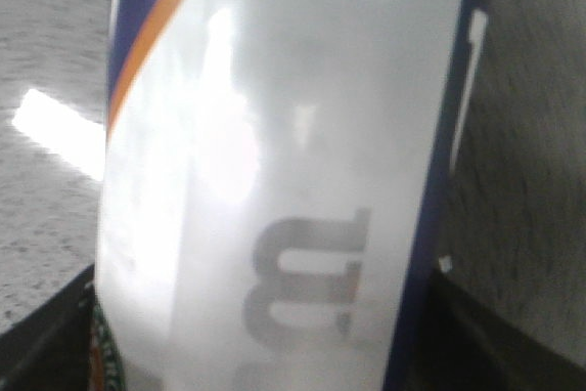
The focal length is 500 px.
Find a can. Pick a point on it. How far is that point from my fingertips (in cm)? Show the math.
Where the fingertips would meet: at (268, 298), depth: about 11.7 cm
Can: at (291, 64), depth: about 7.2 cm
Ahead = object depth - fingertip depth = 7.2 - 11.7 = -4.5 cm
Right of the fingertips: about 0.2 cm
Down from the fingertips: about -4.5 cm
Distance = sqrt(ahead^2 + right^2 + down^2) = sqrt((-4.5)^2 + 0.2^2 + (-4.5)^2) = 6.4 cm
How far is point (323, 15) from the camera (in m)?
0.071
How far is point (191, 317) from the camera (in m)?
0.080
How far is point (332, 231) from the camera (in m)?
0.077
